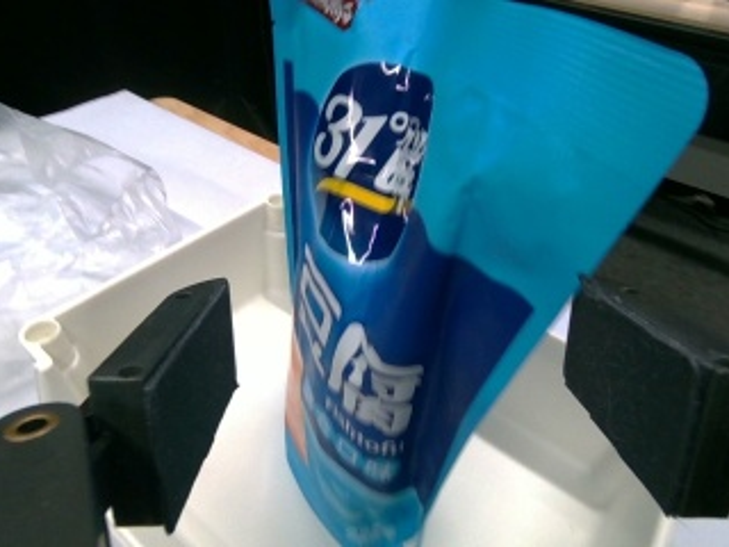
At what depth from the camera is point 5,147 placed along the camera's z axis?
464 millimetres

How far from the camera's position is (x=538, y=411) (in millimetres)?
291

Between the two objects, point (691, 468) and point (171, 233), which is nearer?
point (691, 468)

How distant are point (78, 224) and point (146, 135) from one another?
0.203 m

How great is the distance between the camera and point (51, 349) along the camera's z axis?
0.828 ft

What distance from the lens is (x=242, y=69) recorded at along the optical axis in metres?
1.581

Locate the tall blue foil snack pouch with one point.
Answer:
(413,283)

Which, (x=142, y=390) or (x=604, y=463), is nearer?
(x=142, y=390)

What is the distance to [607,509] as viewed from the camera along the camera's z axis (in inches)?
11.15

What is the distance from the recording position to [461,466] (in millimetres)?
305

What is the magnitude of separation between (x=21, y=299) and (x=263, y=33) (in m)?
1.468

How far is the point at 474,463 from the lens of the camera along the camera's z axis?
30.6 centimetres

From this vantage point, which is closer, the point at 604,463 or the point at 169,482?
the point at 169,482

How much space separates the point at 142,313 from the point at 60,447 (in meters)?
0.269

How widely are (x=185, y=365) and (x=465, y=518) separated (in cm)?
25.3

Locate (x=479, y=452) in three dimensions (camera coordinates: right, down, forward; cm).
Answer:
(7.2, 11.3, 31.2)

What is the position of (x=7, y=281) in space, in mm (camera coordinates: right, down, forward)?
(-280, 6, 383)

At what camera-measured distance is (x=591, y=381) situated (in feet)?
0.300
